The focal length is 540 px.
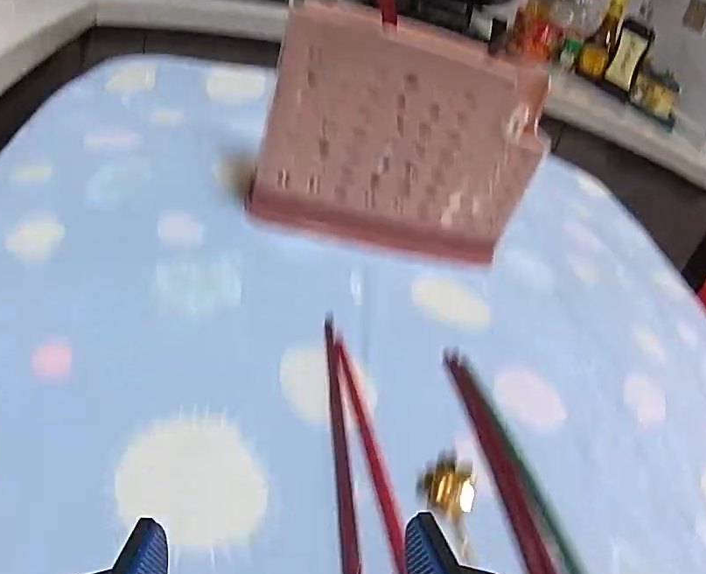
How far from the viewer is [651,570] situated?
0.719 feet

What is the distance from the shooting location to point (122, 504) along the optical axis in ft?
0.57

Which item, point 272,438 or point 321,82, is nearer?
point 272,438

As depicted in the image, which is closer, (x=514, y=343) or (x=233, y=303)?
(x=233, y=303)

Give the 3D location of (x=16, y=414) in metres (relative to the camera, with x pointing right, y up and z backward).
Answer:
(-0.137, -0.048, -0.185)

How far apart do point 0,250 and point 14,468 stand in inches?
5.49

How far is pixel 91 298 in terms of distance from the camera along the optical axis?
0.25 m

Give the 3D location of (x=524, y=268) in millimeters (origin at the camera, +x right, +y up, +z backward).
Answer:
(135, 18, -411)

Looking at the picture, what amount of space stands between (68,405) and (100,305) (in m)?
0.06

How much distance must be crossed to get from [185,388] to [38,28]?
48.6 centimetres

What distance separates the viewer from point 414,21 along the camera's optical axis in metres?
0.98

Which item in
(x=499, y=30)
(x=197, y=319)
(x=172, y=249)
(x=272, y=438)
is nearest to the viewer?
(x=272, y=438)

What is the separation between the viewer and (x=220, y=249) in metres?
0.31

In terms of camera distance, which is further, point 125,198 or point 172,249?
point 125,198

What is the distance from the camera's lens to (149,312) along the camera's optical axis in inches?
9.94

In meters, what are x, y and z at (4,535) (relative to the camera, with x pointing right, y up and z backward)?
(-0.123, -0.084, -0.146)

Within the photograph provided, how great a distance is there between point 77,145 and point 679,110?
1.39 m

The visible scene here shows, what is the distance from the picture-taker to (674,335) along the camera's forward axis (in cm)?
42.3

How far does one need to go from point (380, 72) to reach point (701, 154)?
1.18 metres

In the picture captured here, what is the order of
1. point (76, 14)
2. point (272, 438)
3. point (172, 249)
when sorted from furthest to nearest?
point (76, 14) > point (172, 249) > point (272, 438)

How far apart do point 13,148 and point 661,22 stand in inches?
62.72

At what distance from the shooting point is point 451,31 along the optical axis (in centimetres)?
98.5

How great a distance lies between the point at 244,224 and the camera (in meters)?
0.34
